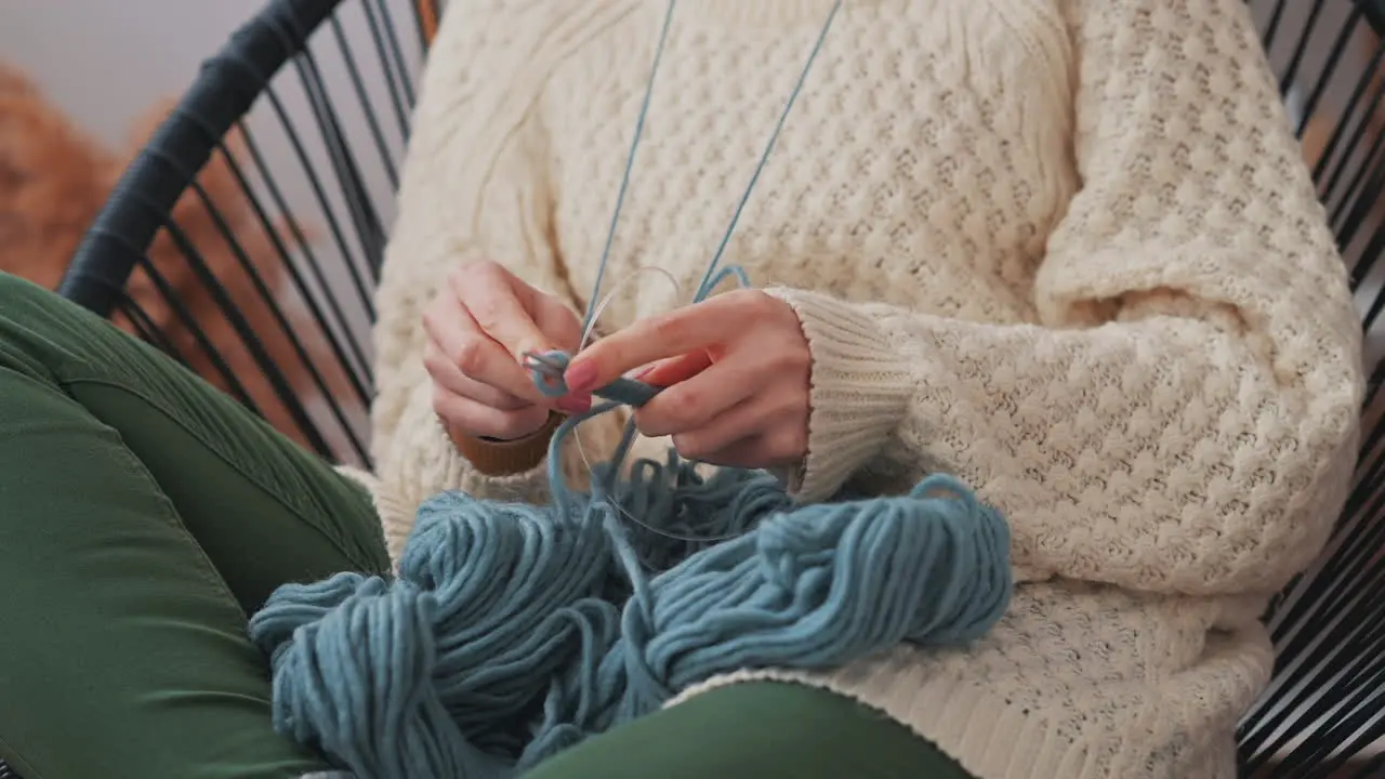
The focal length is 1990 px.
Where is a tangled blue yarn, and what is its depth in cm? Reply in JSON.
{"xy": [611, 616], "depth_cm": 88.9}
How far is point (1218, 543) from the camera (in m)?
0.973
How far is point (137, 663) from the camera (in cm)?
82.8
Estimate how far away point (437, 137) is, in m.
1.236
